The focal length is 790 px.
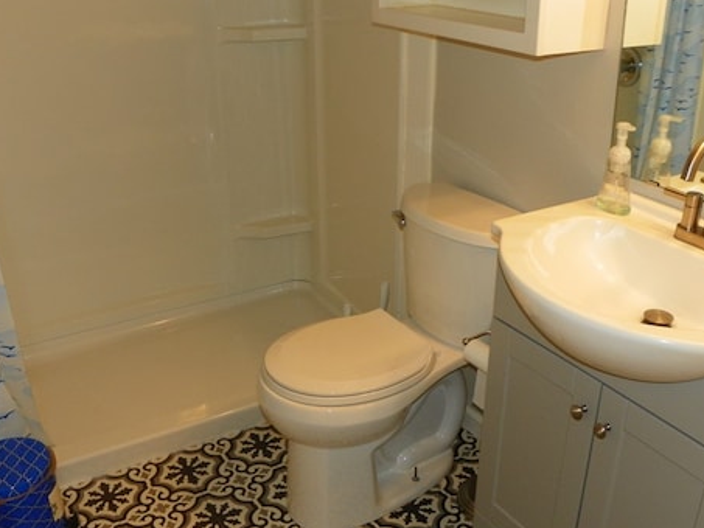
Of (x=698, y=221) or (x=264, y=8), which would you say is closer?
(x=698, y=221)

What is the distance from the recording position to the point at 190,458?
7.71ft

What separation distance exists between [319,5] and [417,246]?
1063 mm

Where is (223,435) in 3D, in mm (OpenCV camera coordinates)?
(-395, 528, 2441)

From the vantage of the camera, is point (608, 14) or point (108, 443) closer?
point (608, 14)

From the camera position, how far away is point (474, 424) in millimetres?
2419

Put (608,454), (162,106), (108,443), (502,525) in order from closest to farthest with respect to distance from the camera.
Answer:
1. (608,454)
2. (502,525)
3. (108,443)
4. (162,106)

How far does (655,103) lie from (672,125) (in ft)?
0.21

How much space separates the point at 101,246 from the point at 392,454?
132 cm

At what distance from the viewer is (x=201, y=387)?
8.53 feet

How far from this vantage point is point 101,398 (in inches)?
101

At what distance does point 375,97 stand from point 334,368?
930mm

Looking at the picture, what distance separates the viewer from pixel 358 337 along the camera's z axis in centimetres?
207

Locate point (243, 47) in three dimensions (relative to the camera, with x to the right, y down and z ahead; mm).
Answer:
(-379, -757, 2807)

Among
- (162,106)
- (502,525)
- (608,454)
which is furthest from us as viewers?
(162,106)

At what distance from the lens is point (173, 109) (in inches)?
109

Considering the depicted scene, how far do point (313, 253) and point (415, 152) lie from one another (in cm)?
94

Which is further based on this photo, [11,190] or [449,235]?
[11,190]

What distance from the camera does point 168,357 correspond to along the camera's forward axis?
2.79 metres

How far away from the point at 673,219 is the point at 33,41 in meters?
1.97

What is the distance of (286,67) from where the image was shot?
9.49 feet

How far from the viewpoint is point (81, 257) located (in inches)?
111

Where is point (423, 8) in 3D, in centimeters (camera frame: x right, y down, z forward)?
(19, -67, 209)
